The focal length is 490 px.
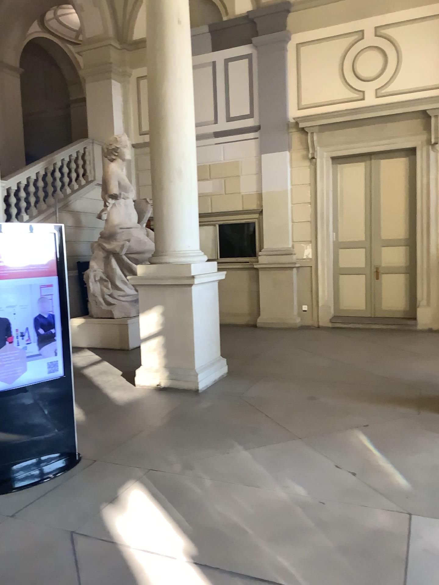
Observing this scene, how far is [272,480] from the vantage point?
3264 mm

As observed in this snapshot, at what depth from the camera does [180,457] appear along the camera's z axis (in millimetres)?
3678

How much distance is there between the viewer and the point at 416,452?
3.62 meters

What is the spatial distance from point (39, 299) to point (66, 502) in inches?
55.8

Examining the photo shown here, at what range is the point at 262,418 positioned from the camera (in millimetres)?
4488

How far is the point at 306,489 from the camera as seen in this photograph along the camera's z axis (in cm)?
312

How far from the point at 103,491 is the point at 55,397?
2.62 ft

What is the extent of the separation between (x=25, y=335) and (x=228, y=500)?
1838 mm

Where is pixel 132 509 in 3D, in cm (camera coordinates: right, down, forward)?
(-52, 136, 294)

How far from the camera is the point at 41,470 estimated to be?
132 inches

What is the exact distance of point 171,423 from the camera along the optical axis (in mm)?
4434

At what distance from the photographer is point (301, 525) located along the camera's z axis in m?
2.72

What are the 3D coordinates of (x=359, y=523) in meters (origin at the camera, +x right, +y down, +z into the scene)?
(0.79, 1.33, 2.72)

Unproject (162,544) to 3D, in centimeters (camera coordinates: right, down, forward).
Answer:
(-30, 139, 261)

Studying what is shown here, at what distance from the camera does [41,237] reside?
3.54 meters
